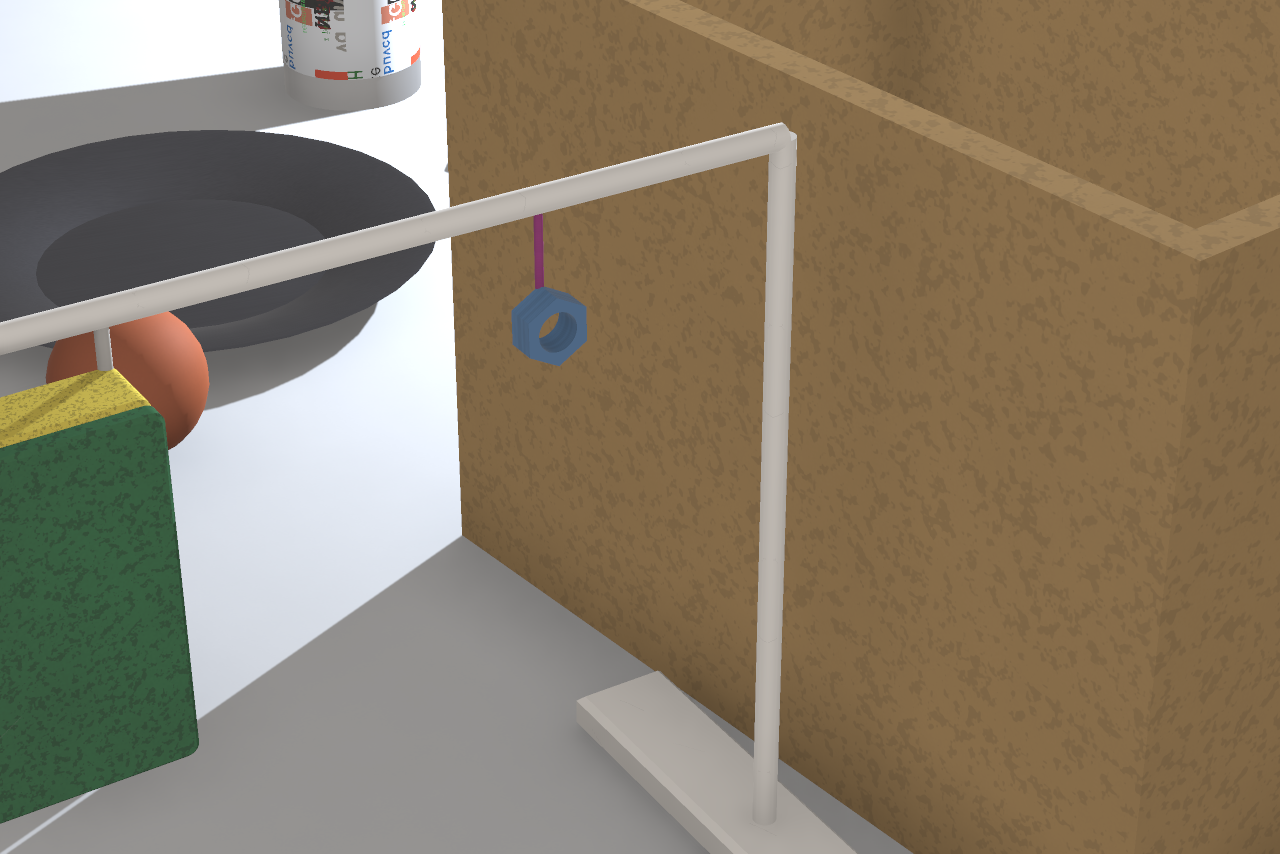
Any idea how far the nut at (x=562, y=333) is from the spot at (x=1263, y=354)? No need to be exact. Write numbers in words.
=> Seventeen centimetres.
What is the depth value of the plate at (x=200, y=223)? No need to be exact. Write numbers in words.
=> One hundred fifteen centimetres.
how far away is the nut at (x=562, y=333) from the camera in this shot
No need to be exact. Write numbers in words.
=> Sixty-seven centimetres.
